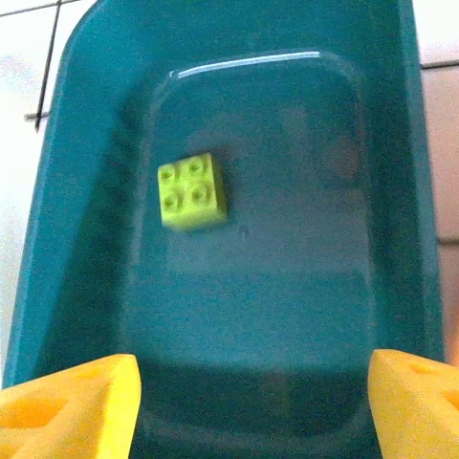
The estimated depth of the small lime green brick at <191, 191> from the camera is 19.9 cm.
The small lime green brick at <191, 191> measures 3.4 cm across.
